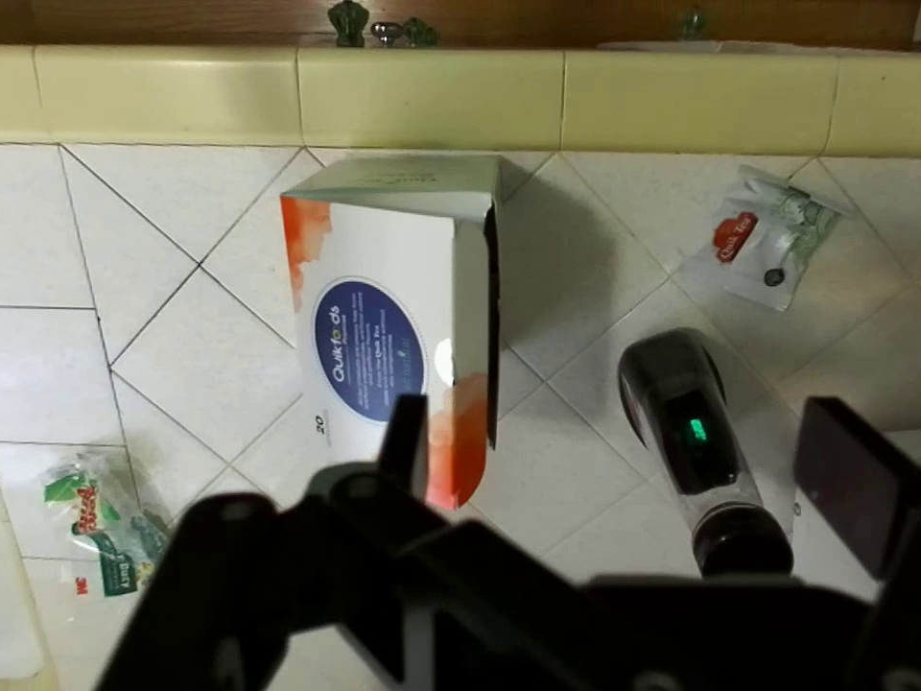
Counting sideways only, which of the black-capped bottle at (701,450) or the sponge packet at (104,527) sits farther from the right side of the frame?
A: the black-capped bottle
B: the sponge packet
B
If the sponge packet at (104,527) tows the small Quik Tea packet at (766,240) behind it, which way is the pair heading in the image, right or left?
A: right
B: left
B
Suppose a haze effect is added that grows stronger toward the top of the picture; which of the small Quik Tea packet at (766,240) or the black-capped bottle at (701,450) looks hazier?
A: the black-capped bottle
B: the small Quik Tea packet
B
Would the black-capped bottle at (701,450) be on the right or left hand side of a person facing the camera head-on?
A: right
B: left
B
